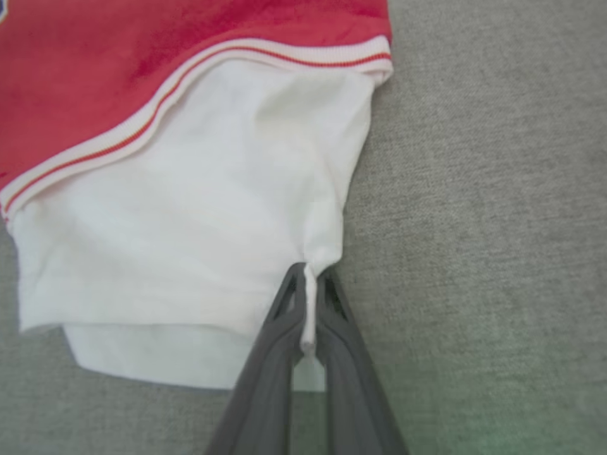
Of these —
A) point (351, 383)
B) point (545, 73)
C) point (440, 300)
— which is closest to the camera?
point (351, 383)

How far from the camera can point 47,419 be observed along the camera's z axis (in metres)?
0.092

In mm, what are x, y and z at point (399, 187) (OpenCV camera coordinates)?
(30, -12, 95)

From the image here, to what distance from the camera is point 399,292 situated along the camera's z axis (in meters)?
0.083

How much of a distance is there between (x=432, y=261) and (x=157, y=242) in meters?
0.082

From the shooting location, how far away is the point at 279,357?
65 millimetres

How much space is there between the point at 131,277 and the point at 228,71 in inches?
2.91

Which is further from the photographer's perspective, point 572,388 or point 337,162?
point 337,162

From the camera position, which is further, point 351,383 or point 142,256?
point 142,256

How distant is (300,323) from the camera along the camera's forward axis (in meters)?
0.073

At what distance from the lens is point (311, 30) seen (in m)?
0.108

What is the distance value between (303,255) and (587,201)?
8.0 centimetres

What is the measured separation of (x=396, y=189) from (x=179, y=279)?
0.234 feet

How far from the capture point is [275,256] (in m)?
0.093

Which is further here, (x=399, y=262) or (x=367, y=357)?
(x=399, y=262)

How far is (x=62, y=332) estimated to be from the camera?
0.332 ft

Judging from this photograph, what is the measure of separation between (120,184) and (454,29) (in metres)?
0.138

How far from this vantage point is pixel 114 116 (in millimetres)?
116

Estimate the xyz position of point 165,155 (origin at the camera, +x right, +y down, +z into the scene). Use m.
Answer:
(-0.049, -0.026, 0.111)

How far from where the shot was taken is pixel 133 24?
11.2 cm

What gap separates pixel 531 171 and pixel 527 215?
1.5cm

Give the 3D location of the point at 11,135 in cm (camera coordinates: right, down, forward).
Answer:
(-12.0, -3.8, 12.6)

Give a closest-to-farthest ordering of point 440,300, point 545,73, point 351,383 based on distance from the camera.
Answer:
point 351,383 → point 440,300 → point 545,73
